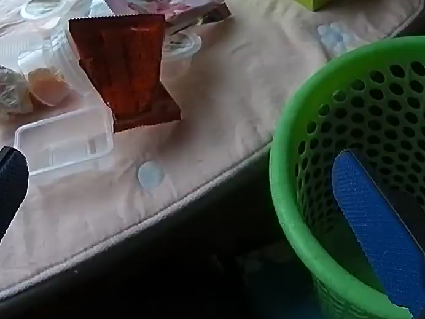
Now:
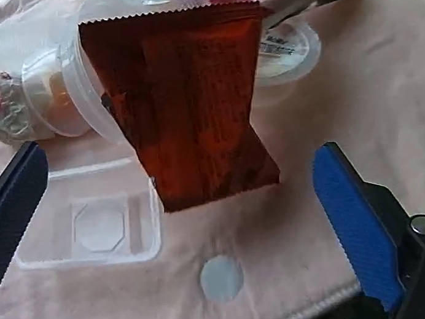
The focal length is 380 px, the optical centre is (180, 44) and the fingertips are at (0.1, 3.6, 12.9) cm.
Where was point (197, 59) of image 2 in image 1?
[131, 41]
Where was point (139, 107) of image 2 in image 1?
[99, 66]
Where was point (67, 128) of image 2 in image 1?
[46, 99]
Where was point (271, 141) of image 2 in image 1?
[174, 99]
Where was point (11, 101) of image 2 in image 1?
[7, 82]
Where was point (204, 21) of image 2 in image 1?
[134, 22]
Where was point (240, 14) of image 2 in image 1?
[153, 19]
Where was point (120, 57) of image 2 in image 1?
[89, 39]
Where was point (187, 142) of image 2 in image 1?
[126, 85]
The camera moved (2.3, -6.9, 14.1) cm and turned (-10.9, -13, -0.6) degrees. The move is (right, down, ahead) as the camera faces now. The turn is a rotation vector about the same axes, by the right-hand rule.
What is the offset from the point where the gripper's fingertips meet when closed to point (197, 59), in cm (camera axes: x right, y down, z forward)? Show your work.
Same point in image 1: (131, 41)
Lens distortion: small
Corrected for the turn = (131, 41) rotated by (10.9, 13, 0.6) degrees = (218, -33)
Shift in y = -33 − 59 = -92 px
Pixels from centre = -33 − 44 = -77 px
Depth = (focal length × move down − pixels from centre × move ahead) ÷ shift = (380 × (-6.9) − (-77) × 14.1) ÷ (-92) = (-2622 − (-1085.7)) ÷ (-92) = -1536.3 ÷ (-92) = 16.7 cm
Right of the camera = (x − centre x) × depth ÷ focal length = (197 − 180) × 16.7 ÷ 380 = 0.7 cm
Down from the camera = (y − centre y) × depth ÷ focal length = (59 − 44) × 16.7 ÷ 380 = 0.7 cm
From the fingertips = (right, down, depth) − fingertips = (0.7, 0.7, 16.7) − (0.1, 3.6, 12.9) = (0.6, -2.9, 3.8) cm
Between the fingers? no
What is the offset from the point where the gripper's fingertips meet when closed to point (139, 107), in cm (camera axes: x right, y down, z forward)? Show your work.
Same point in image 1: (99, 66)
Lens distortion: small
Corrected for the turn = (99, 66) rotated by (10.9, 13, 0.6) degrees = (187, -7)
Shift in y = -7 − 107 = -114 px
Pixels from centre = -7 − 44 = -51 px
Depth = (focal length × move down − pixels from centre × move ahead) ÷ shift = (380 × (-6.9) − (-51) × 14.1) ÷ (-114) = (-2622 − (-719.1)) ÷ (-114) = -1902.9 ÷ (-114) = 16.7 cm
Right of the camera = (x − centre x) × depth ÷ focal length = (139 − 180) × 16.7 ÷ 380 = -1.8 cm
Down from the camera = (y − centre y) × depth ÷ focal length = (107 − 44) × 16.7 ÷ 380 = 2.8 cm
From the fingertips = (right, down, depth) − fingertips = (-1.8, 2.8, 16.7) − (0.1, 3.6, 12.9) = (-1.9, -0.8, 3.8) cm
Between the fingers? no
